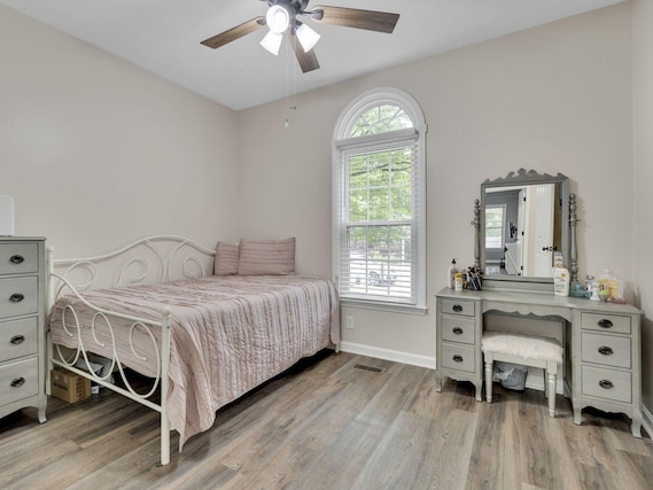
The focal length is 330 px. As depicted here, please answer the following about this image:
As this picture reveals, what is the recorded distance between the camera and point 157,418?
1996 mm

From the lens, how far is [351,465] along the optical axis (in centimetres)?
164

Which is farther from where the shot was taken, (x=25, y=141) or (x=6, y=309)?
(x=25, y=141)

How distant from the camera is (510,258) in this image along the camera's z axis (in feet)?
8.47

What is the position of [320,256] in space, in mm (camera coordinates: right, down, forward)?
(-65, 120, 3395)

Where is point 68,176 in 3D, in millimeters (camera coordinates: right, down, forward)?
(-1979, -527, 2417)

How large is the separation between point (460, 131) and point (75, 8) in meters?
2.94

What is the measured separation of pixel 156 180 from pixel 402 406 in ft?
9.37

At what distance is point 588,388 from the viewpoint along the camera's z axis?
2.02m

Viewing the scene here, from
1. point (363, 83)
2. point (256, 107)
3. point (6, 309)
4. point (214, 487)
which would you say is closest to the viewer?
point (214, 487)

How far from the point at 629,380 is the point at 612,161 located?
4.60ft

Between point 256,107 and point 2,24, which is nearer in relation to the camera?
point 2,24

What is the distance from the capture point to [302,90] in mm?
3414

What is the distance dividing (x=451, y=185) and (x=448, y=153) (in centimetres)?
27

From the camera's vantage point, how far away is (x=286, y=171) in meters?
3.59

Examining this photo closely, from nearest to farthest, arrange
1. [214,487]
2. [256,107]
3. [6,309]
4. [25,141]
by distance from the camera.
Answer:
1. [214,487]
2. [6,309]
3. [25,141]
4. [256,107]

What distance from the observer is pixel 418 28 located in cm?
244

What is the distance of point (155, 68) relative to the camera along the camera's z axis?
2897 millimetres

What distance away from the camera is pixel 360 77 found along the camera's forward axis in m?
3.16

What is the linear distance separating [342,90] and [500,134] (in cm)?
152

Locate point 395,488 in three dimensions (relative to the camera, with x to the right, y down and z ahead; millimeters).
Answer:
(309, 1101, 1490)

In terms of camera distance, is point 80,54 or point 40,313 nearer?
point 40,313

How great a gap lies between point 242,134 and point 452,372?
10.9 ft
